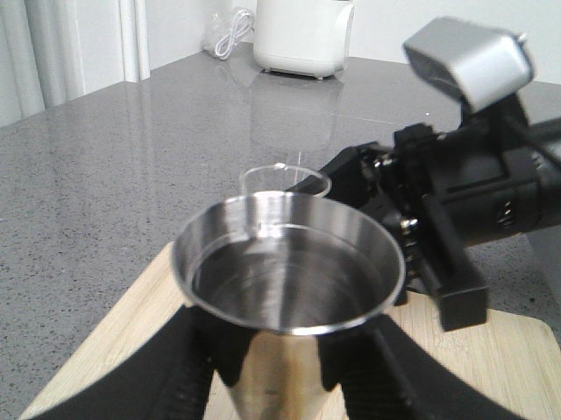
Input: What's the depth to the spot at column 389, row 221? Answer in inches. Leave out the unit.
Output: 7.7
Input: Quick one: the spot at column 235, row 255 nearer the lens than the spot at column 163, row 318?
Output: Yes.
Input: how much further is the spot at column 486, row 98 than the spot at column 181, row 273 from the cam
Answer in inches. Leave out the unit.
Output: 3.7
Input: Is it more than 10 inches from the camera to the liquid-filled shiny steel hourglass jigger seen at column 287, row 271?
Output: No.
